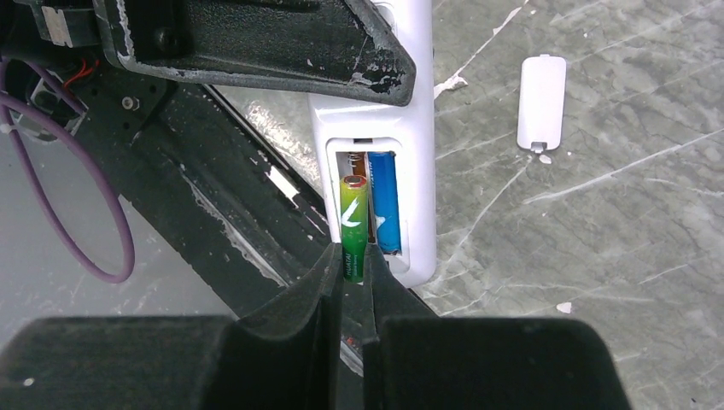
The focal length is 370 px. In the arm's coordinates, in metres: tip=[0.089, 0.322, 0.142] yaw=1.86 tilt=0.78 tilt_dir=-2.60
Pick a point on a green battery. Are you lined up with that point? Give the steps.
Green battery: pixel (353, 184)
Spot straight below the gripper: (403, 208)
Gap right in the picture ≈ 0.004 m
Gap up in the picture ≈ 0.027 m
Picture right, in the arm's axes = (cos(yaw), sin(yaw)) = (cos(1.86), sin(1.86)) = (-0.285, 0.958)
Picture up, in the arm's axes = (-sin(yaw), cos(yaw)) = (-0.958, -0.285)
Move = gap right × picture right + gap up × picture up = 0.004 × (-0.285, 0.958) + 0.027 × (-0.958, -0.285) = (-0.027, -0.004) m
Goal = tip + move = (0.089, 0.322) + (-0.027, -0.004) = (0.062, 0.318) m
Length of the move = √((-0.027)² + (-0.004)²) = 0.027 m
Lined up (within 0.02 m)? 0.027 ≥ 0.02, so no
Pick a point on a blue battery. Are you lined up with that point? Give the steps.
Blue battery: pixel (383, 175)
Spot straight below the gripper: (403, 208)
Gap right in the picture ≈ 0.014 m (as if seen from straight overhead; perspective puts the point's pixel left of the landing spot)
Gap up in the picture ≈ 0.030 m
Picture right, in the arm's axes = (cos(yaw), sin(yaw)) = (cos(1.86), sin(1.86)) = (-0.285, 0.958)
Picture up, in the arm's axes = (-sin(yaw), cos(yaw)) = (-0.958, -0.285)
Move = gap right × picture right + gap up × picture up = 0.014 × (-0.285, 0.958) + 0.030 × (-0.958, -0.285) = (-0.033, 0.005) m
Goal = tip + move = (0.089, 0.322) + (-0.033, 0.005) = (0.056, 0.327) m
Length of the move = √((-0.033)² + 0.005²) = 0.033 m
Lined up (within 0.02 m)? 0.033 ≥ 0.02, so no
